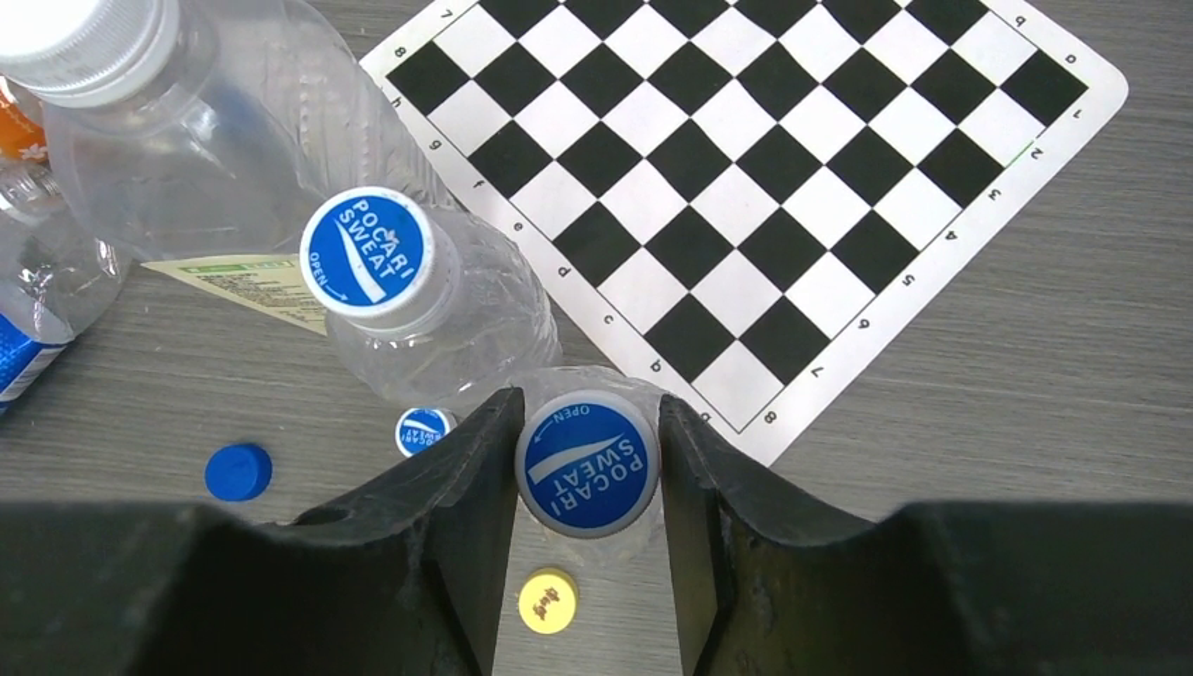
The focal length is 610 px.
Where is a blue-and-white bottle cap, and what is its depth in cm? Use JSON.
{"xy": [585, 461], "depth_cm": 12.0}
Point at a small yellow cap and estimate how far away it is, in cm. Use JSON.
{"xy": [549, 597], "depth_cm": 30.3}
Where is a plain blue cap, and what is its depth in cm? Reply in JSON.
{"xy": [238, 475], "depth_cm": 31.7}
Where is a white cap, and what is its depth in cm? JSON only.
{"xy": [85, 48], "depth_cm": 12.4}
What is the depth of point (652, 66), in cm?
36.4
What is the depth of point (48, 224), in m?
0.314
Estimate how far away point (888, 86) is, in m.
0.359
